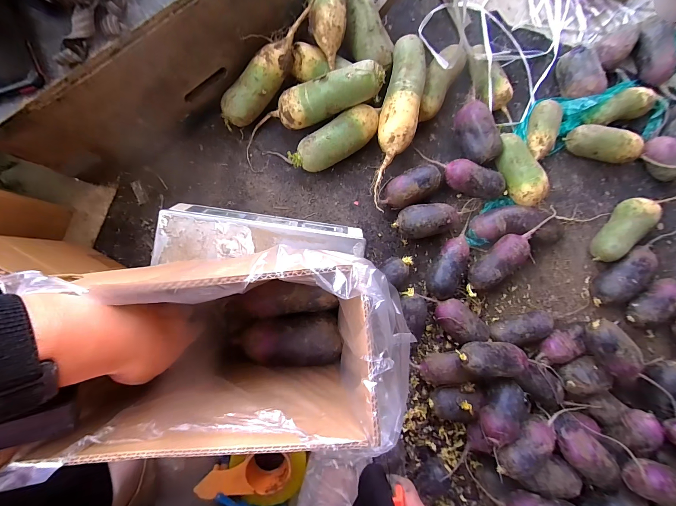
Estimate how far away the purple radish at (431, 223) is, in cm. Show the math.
Endpoints: (395, 226), (460, 215)
Physical size ≈ 13.0 cm
Apparent size = √((460 − 395)² + (226 − 215)²) = 66 px
Focal length ≈ 290 px
Depth = focal length × physical size ÷ apparent size = 290 × 13.0 ÷ 66 = 57.1 cm
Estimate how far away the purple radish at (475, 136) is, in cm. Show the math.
Endpoints: (465, 104), (489, 162)
Physical size ≈ 12.5 cm
Apparent size = √((489 − 465)² + (162 − 104)²) = 63 px
Depth = focal length × physical size ÷ apparent size = 290 × 12.5 ÷ 63 = 57.5 cm
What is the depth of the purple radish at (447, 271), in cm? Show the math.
Endpoints: (464, 235), (433, 297)
Physical size ≈ 13.6 cm
Apparent size = √((464 − 433)² + (297 − 235)²) = 69 px
Depth = focal length × physical size ÷ apparent size = 290 × 13.6 ÷ 69 = 57.2 cm
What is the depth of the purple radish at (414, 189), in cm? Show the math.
Endpoints: (380, 203), (440, 170)
Physical size ≈ 13.5 cm
Apparent size = √((440 − 380)² + (203 − 170)²) = 68 px
Depth = focal length × physical size ÷ apparent size = 290 × 13.5 ÷ 68 = 57.6 cm
